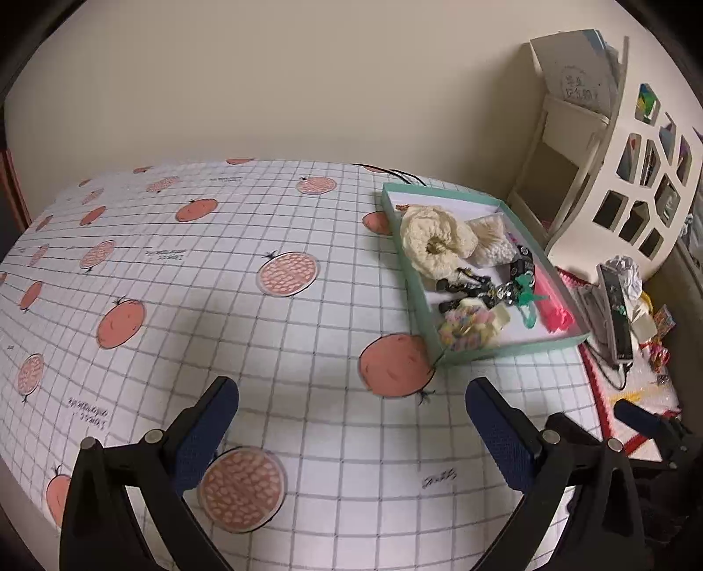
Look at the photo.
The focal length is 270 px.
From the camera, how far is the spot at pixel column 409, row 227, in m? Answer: 0.263 m.
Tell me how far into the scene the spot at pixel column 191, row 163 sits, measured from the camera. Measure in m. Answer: 0.476 m.
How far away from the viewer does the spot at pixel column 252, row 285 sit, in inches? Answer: 10.5 in.
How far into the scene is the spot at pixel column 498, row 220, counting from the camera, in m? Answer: 0.312 m.
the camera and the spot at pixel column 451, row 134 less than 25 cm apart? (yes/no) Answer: No.
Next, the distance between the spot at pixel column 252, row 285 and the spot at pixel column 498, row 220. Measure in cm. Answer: 31.6 cm.
